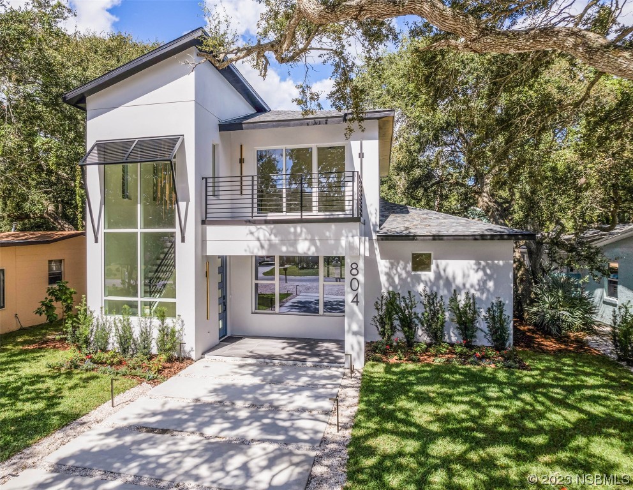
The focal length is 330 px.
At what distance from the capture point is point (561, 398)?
6.34 metres

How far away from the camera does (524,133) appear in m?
8.41

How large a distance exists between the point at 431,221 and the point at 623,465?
24.3 feet

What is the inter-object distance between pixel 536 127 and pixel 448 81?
250 cm

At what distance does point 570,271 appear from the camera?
15.7 metres

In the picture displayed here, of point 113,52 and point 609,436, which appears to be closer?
point 609,436

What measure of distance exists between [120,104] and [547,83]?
11.6 meters

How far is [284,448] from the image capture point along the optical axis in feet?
16.0

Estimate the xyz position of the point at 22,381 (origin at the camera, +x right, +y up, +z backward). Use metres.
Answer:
(-6.41, -2.97, -7.17)

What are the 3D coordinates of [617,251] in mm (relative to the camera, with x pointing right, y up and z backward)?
(11868, -264, -12953)

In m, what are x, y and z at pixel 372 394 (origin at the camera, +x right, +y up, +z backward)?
(1.11, -2.98, -6.54)

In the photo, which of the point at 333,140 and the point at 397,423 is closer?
the point at 397,423

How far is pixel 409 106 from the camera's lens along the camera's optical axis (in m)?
12.8

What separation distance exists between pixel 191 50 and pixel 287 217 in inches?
197

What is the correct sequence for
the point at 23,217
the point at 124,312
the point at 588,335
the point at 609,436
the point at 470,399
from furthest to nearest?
the point at 23,217 > the point at 588,335 > the point at 124,312 > the point at 470,399 > the point at 609,436

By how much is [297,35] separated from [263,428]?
8.20 m

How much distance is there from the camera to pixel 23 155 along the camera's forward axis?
456 inches

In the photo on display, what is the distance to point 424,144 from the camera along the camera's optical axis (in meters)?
16.8

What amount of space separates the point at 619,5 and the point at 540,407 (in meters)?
7.62

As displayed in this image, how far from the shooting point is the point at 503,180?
10391 mm

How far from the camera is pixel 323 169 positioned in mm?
10094

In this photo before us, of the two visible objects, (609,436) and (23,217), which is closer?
(609,436)

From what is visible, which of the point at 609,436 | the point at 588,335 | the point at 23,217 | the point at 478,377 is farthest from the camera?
the point at 23,217
